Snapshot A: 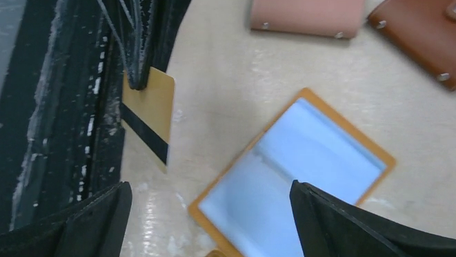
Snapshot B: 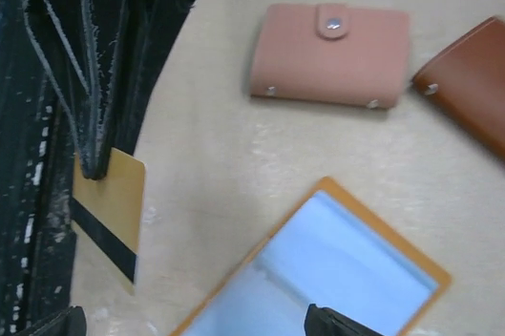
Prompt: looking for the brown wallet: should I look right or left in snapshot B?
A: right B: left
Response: A: right

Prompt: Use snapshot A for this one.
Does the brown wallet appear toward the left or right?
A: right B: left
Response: A: right

